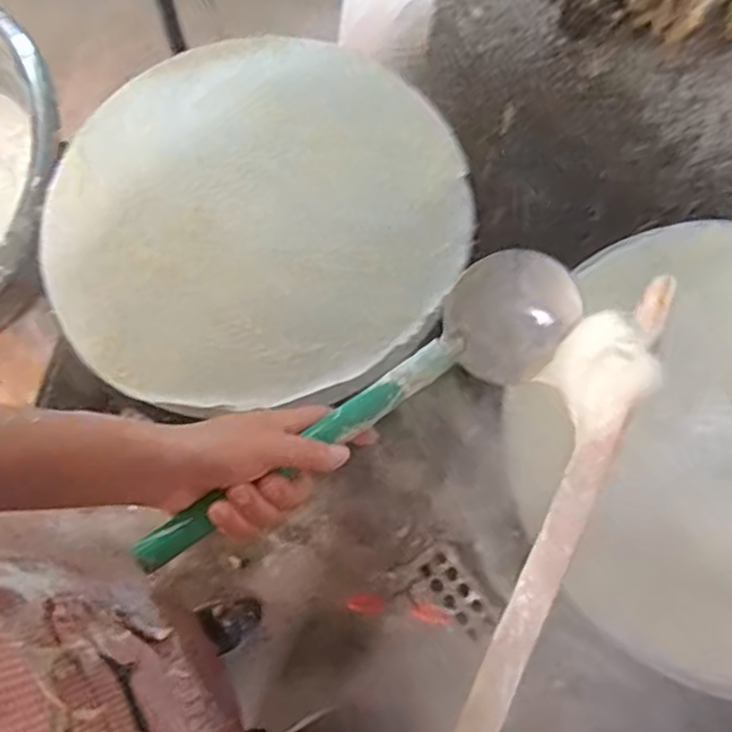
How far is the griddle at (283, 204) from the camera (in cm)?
63.8
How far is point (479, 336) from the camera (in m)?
0.43
